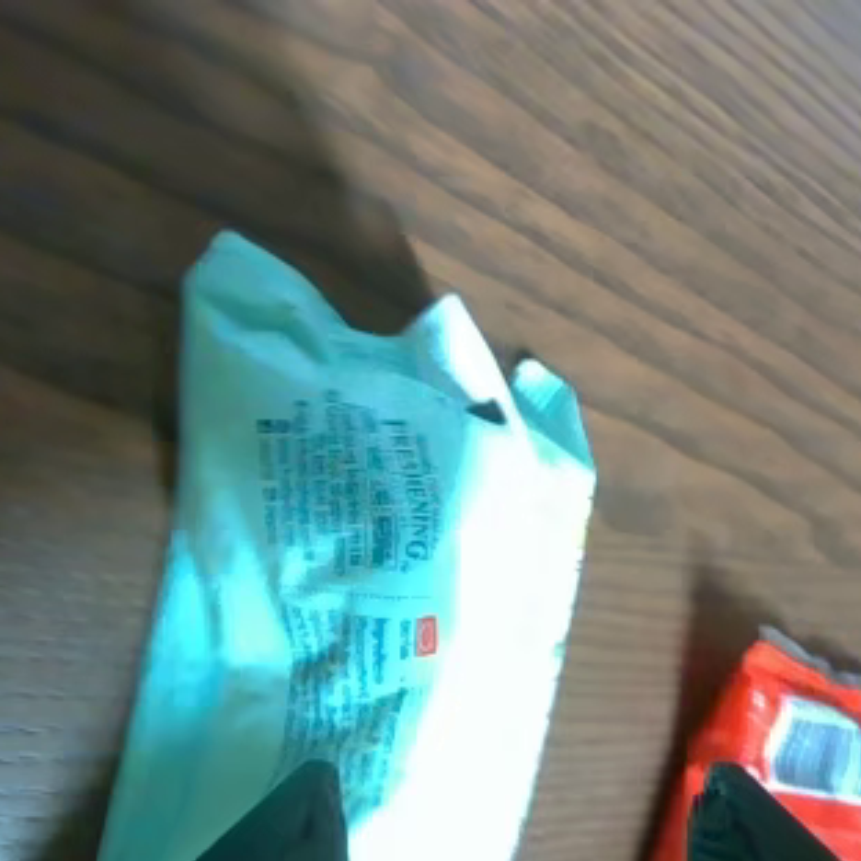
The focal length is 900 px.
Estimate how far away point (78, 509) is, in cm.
12.7
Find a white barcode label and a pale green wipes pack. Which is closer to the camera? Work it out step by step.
White barcode label: at (826, 760), depth ≈ 21.0 cm
Pale green wipes pack: at (384, 470), depth ≈ 11.8 cm
Compare the depths: 11.8 < 21.0
Answer: pale green wipes pack
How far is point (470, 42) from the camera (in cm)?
16.0
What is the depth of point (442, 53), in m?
0.157
